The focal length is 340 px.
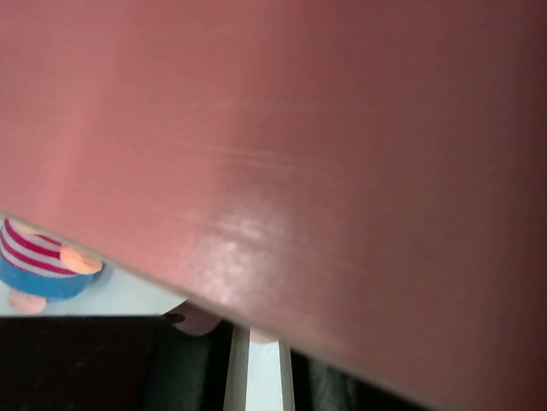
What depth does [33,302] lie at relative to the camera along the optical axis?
0.275m

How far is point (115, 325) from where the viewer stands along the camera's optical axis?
3.4 centimetres

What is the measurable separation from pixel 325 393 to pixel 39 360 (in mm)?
38

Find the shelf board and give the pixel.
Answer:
(325, 145)

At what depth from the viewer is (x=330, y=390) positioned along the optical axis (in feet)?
0.152

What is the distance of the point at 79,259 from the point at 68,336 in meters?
0.264

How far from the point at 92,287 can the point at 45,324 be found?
1.083 ft

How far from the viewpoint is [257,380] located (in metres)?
0.229

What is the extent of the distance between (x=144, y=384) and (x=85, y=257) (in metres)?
0.264

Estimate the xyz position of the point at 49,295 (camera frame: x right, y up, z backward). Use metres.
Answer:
(-0.187, -0.073, -0.278)

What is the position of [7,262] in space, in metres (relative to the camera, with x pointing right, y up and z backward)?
(-0.217, -0.044, -0.270)

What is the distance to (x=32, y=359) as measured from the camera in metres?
0.031

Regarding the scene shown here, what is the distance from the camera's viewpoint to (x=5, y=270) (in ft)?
0.894

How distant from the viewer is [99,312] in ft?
1.020

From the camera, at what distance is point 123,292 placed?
0.981 feet
